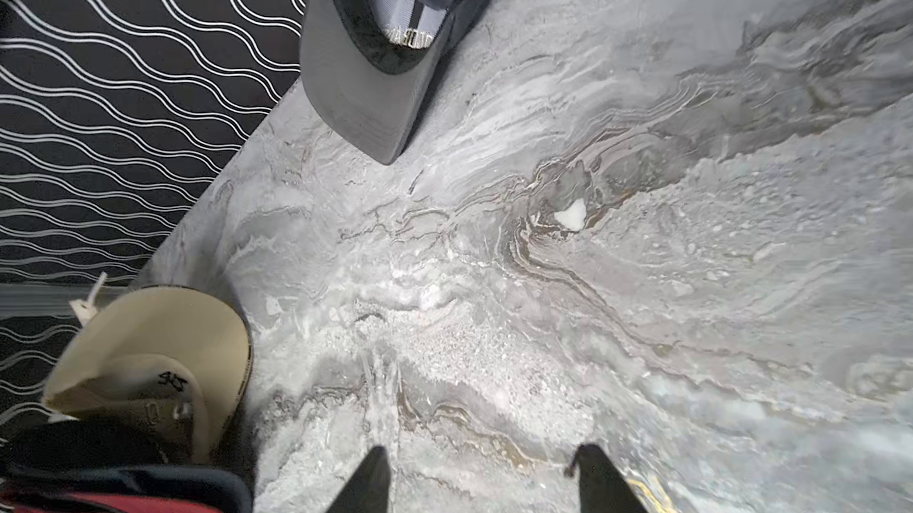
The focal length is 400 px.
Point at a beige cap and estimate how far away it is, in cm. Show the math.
Pixel: (165, 345)
Opposite edges: (78, 332), (243, 393)
Size in pixels = sqrt((243 - 78)^2 + (393 - 332)^2) = 176 px
True size ≈ 18.3 cm
Depth = focal length * true size / size in pixels = 400 * 18.3 / 176 = 41.6 cm
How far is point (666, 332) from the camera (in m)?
0.216
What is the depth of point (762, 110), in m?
0.203
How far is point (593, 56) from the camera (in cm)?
25.8
